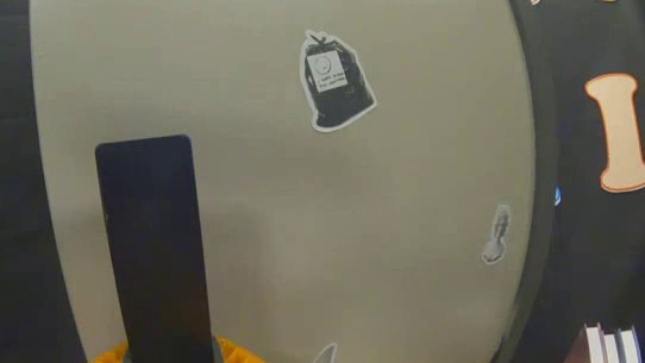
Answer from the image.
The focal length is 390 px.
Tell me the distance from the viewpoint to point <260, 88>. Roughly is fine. 18 cm from the camera.
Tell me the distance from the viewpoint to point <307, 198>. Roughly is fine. 20 cm from the camera.
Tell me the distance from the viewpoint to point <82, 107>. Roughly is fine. 14 cm from the camera.
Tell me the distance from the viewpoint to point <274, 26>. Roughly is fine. 18 cm from the camera.
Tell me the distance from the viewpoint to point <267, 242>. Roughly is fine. 19 cm from the camera.
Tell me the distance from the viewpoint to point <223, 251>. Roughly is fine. 18 cm from the camera.
